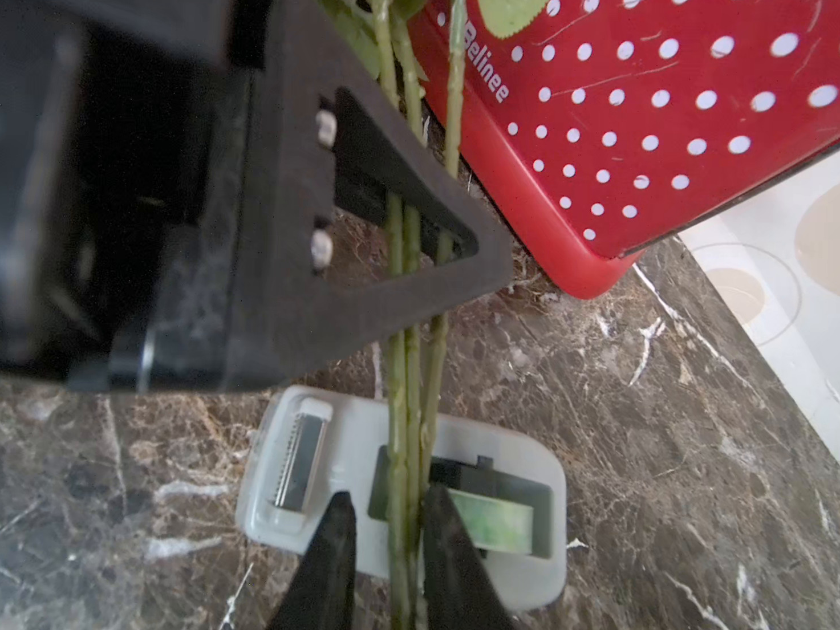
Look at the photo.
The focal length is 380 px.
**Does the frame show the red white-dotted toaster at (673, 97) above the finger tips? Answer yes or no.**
yes

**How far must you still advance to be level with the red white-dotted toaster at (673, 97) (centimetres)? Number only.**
11.2

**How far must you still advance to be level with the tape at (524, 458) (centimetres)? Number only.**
4.1

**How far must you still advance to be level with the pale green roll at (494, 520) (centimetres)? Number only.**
1.5

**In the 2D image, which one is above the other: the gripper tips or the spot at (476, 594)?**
the gripper tips

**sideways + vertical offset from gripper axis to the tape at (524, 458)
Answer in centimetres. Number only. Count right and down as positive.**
[+5.1, +3.0]

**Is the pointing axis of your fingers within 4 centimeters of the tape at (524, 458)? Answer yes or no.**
no

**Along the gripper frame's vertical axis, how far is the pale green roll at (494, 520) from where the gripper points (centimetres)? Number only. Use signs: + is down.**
+2.7

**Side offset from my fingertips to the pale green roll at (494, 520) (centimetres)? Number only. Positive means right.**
+3.3

